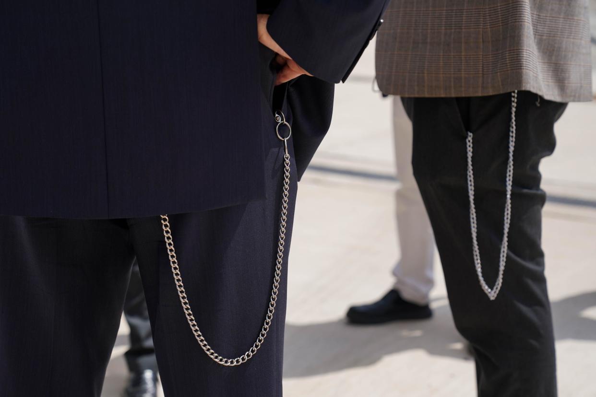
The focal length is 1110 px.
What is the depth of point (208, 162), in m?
2.184
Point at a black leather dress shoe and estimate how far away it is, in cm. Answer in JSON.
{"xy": [388, 310], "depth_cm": 372.4}
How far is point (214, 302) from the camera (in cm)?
226.5
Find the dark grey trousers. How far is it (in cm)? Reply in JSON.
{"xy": [138, 326], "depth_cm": 323.8}
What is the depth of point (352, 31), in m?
2.197
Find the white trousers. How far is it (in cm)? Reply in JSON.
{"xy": [411, 219], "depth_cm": 367.3}
